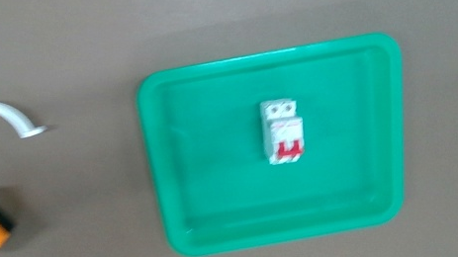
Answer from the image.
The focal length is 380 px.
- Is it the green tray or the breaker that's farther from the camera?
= green tray
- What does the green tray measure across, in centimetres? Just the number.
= 33.1
